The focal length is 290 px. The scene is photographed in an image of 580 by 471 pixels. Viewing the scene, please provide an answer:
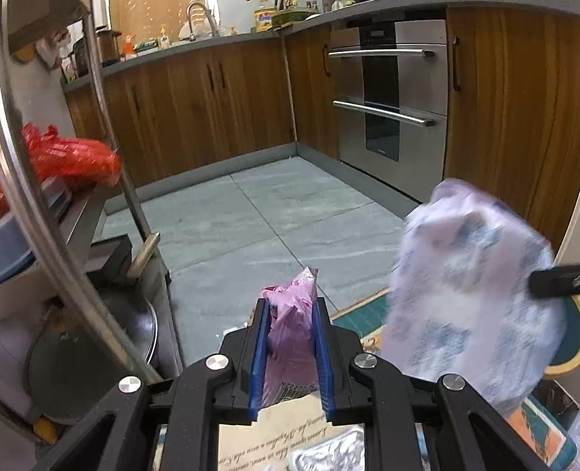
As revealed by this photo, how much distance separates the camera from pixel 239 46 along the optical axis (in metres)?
1.26

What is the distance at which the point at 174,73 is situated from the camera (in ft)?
3.93

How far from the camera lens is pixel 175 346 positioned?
551mm

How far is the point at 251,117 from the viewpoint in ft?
4.90

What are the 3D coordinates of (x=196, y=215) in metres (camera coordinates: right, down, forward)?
(-0.424, -0.090, 1.246)

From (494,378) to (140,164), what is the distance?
1.61 m

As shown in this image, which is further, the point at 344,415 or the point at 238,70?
the point at 238,70

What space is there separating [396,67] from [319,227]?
629 mm

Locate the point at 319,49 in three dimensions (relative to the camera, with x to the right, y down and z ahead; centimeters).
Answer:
(13.2, -82.6, 107.4)

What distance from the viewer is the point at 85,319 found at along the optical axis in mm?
236

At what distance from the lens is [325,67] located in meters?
1.10

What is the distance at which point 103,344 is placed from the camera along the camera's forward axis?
0.849ft

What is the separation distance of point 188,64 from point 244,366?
1534mm

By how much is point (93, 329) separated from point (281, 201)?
1046 mm

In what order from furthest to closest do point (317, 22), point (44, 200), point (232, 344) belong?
point (317, 22), point (44, 200), point (232, 344)

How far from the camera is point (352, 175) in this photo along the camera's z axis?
1252 mm

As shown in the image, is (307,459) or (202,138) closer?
(307,459)
